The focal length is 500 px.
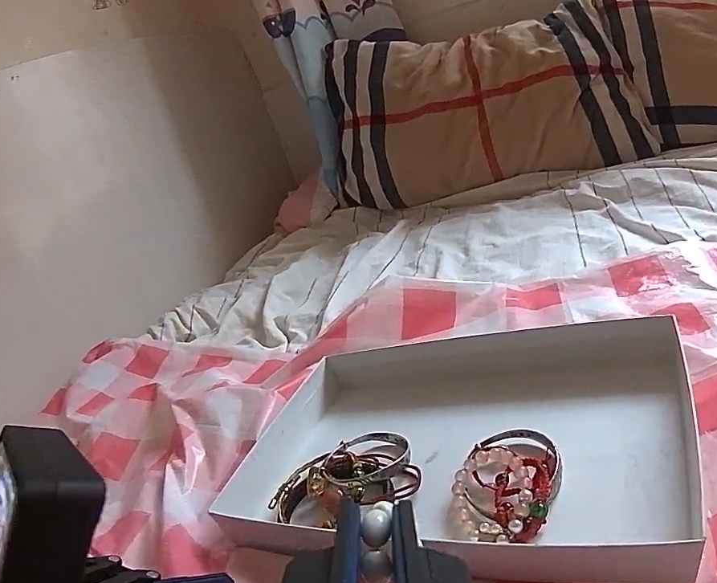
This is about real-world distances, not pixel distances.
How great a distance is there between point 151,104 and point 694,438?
1.15m

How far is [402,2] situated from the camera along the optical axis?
3.376ft

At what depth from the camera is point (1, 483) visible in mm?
123

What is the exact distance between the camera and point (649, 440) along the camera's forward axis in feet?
0.79

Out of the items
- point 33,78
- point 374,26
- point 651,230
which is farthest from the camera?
point 374,26

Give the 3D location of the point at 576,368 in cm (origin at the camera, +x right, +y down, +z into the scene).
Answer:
(15.4, 5.0, 32.4)

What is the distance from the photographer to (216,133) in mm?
1158

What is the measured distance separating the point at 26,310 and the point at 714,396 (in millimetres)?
925

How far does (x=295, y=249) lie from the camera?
99.6cm

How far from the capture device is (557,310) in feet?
1.40

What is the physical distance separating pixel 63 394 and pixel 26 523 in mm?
623

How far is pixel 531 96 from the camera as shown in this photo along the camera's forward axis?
81.4 cm

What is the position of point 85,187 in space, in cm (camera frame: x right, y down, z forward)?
(-52.8, -22.8, 85.3)

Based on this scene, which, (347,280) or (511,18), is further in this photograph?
(511,18)

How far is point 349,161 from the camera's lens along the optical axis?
3.358 ft

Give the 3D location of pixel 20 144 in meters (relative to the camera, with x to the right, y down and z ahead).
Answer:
(-0.620, -0.312, 0.739)

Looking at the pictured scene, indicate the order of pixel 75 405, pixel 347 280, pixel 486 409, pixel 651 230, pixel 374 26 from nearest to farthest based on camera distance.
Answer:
1. pixel 486 409
2. pixel 651 230
3. pixel 75 405
4. pixel 347 280
5. pixel 374 26

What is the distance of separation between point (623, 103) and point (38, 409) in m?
1.14

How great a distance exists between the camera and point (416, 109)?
3.014 ft

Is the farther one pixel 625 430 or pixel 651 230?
pixel 651 230

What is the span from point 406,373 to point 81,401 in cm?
46.1

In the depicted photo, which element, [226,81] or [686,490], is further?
[226,81]

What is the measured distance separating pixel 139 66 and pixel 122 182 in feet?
1.02
